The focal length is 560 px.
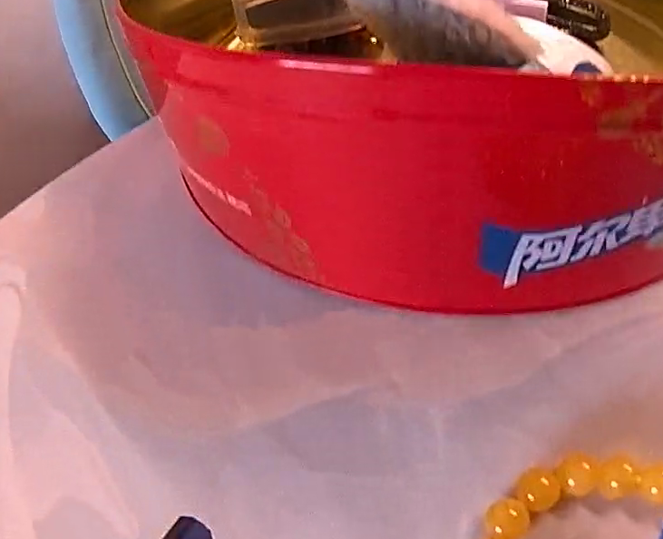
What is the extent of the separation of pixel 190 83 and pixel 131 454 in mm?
109

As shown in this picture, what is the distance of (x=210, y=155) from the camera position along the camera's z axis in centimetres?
15.7

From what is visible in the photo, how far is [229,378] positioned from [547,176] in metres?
0.109

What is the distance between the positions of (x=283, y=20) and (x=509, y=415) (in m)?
0.200

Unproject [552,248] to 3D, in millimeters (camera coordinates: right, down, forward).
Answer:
(57, -7, 138)

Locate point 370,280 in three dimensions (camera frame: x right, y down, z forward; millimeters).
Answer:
(12, 3, 165)

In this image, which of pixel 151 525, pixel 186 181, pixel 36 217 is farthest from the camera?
pixel 36 217

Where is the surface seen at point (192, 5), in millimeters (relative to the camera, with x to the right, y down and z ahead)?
(-72, -130, 247)

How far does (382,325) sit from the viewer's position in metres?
0.170

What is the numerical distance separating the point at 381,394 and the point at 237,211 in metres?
0.072

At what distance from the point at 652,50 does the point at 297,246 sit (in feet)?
0.719

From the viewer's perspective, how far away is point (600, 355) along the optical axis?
0.151 meters

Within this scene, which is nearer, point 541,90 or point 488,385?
point 541,90

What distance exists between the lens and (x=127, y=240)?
0.701 ft

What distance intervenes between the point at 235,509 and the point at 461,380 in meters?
0.075

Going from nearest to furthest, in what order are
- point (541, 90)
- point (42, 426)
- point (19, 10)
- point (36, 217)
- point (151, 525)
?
point (541, 90) < point (151, 525) < point (42, 426) < point (36, 217) < point (19, 10)

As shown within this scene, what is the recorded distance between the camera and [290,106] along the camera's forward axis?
12.1 centimetres

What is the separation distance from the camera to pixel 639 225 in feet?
0.433

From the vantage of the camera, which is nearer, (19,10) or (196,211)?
(196,211)

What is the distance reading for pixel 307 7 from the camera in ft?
0.781

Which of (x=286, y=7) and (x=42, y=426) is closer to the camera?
(x=42, y=426)

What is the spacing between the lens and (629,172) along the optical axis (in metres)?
0.116

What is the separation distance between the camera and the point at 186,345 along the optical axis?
17.9 centimetres
